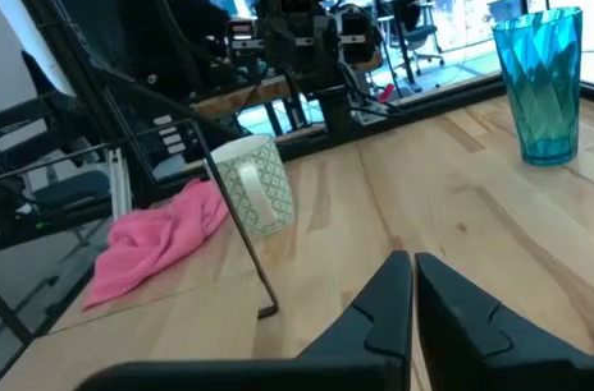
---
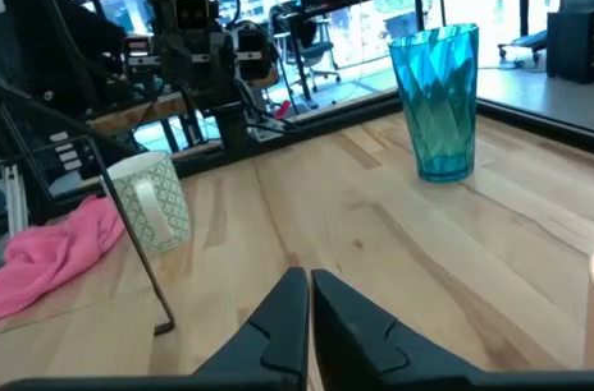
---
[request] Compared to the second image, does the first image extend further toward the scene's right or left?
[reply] left
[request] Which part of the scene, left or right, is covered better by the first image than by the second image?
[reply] left
